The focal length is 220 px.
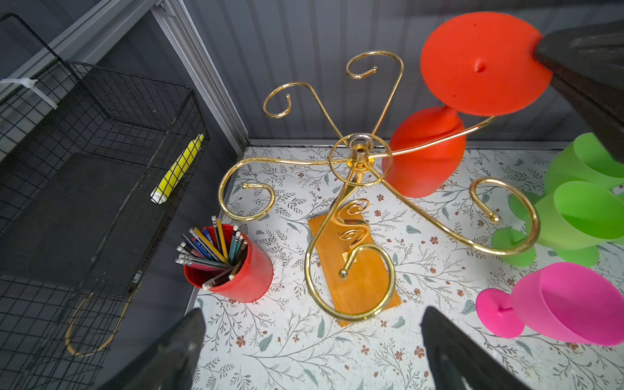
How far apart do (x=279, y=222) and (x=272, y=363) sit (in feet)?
0.872

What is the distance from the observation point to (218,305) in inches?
18.30

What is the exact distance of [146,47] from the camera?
15.29 inches

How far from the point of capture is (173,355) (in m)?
0.074

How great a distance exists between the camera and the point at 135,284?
0.228 meters

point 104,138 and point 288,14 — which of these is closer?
point 104,138

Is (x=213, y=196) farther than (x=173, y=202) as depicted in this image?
Yes

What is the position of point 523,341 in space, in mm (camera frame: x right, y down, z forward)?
(359, 232, 372)

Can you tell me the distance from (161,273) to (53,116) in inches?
11.60

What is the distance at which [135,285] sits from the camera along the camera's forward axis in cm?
22.8

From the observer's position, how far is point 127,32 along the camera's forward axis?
356mm

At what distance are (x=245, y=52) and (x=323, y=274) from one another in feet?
1.583

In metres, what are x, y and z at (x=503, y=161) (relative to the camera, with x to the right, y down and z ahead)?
(0.466, -0.078, 0.533)

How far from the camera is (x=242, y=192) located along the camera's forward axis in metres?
0.592

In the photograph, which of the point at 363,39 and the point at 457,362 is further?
the point at 363,39

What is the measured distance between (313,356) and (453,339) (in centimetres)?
40.3

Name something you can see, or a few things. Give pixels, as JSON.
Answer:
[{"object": "wine glass rack", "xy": [359, 149]}]

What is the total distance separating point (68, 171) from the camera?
0.272 m
